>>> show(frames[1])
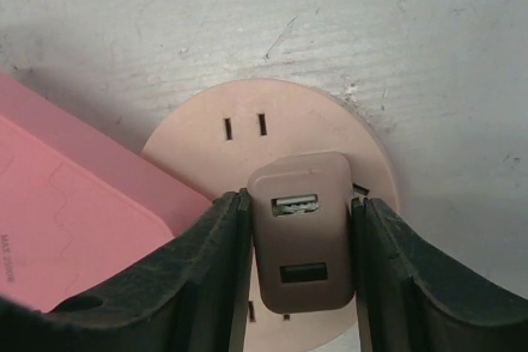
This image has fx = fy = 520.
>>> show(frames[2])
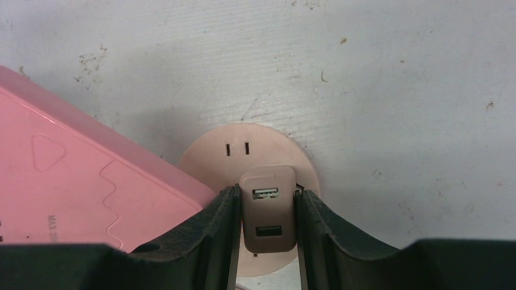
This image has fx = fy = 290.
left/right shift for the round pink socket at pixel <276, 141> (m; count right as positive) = 0.005
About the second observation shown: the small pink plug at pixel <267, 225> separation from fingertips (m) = 0.019
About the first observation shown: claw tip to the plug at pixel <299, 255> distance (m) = 0.018
